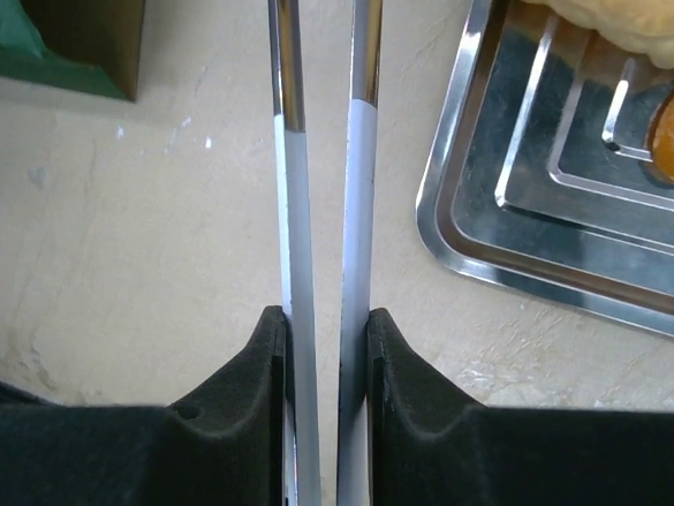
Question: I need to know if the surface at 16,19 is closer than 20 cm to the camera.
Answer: Nope

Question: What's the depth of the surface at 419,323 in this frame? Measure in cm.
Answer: 30.5 cm

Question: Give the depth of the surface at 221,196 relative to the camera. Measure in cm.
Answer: 33.4 cm

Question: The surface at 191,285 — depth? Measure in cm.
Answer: 34.9 cm

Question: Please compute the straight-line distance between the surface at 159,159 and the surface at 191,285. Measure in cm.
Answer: 9.0 cm

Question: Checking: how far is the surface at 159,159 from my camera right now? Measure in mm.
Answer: 344 mm

